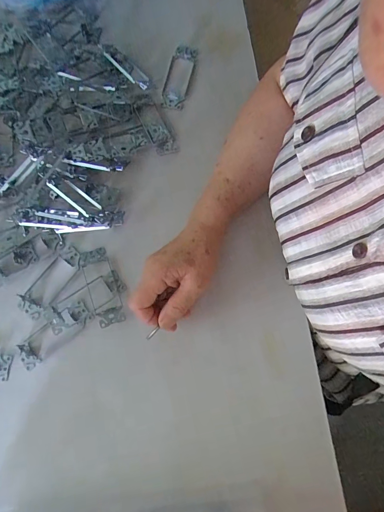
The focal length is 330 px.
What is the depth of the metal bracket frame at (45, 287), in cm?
43.5
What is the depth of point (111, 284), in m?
0.426
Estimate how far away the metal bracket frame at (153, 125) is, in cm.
47.6
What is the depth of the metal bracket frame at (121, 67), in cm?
48.8
